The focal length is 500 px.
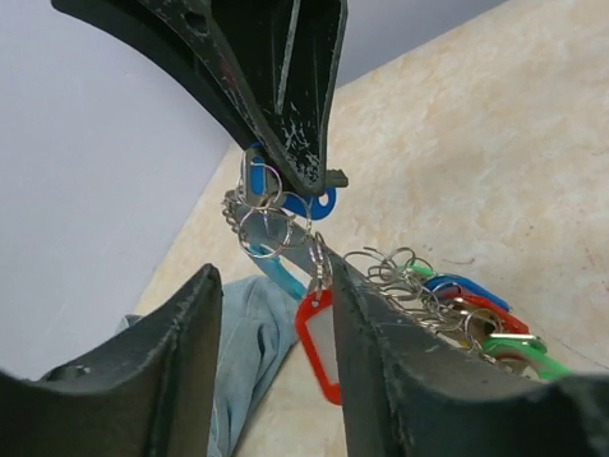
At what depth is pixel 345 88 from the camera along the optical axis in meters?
0.708

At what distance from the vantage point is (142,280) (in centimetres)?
74.3

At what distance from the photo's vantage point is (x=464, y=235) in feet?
1.237

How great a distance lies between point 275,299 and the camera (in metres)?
0.445

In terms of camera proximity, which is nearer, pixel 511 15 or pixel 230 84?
pixel 230 84

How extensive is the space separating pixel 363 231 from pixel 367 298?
34.6 cm

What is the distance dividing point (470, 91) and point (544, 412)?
0.498 m

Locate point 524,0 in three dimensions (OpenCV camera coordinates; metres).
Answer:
(0.232, -0.241, 0.531)

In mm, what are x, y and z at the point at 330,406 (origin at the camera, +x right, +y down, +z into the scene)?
(18, 126, 359)

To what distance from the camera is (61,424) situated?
4.7 cm

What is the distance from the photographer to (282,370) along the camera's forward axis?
1.364 ft

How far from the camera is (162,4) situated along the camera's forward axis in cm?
15.9

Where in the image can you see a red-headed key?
[318, 341]

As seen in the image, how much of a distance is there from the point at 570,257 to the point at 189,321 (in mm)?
275

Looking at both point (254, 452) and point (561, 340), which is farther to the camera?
point (254, 452)

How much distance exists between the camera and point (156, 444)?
2.82 inches

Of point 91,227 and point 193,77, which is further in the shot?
point 91,227

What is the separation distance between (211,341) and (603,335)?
0.232 metres
